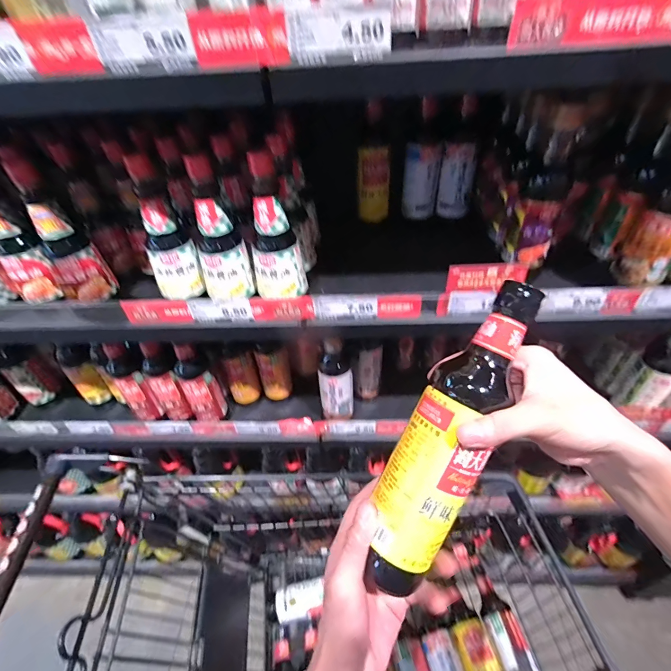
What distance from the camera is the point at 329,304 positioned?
1.665 ft

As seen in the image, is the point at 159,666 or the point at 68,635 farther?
the point at 159,666

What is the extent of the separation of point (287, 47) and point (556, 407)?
368 mm

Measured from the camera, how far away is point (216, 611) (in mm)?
678

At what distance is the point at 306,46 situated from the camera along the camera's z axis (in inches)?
12.64

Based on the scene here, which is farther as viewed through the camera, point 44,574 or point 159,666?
point 44,574

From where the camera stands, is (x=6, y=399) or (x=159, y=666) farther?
(x=6, y=399)

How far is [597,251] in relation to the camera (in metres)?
0.538

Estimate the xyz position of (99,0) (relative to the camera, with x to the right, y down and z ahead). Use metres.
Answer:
(-0.204, -0.290, 0.314)

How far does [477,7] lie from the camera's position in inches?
12.32

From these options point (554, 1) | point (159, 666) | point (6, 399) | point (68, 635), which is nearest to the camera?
point (554, 1)

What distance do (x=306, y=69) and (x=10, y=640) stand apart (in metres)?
1.551

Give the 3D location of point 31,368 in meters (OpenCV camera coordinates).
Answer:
(-0.621, 0.067, 0.741)

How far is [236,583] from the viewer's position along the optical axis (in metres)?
0.762

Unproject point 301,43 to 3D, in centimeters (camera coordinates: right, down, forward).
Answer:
(-3.0, -25.7, 32.0)

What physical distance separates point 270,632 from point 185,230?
84.8 cm

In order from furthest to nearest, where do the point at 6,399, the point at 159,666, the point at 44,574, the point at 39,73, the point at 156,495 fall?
the point at 44,574, the point at 6,399, the point at 156,495, the point at 159,666, the point at 39,73

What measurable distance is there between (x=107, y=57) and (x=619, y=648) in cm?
175.5

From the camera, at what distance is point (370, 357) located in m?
0.692

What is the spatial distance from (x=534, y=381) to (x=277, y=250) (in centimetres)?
35.1

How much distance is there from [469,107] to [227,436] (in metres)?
0.729

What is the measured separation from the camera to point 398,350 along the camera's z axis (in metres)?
0.754

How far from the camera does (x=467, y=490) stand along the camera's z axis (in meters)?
0.263
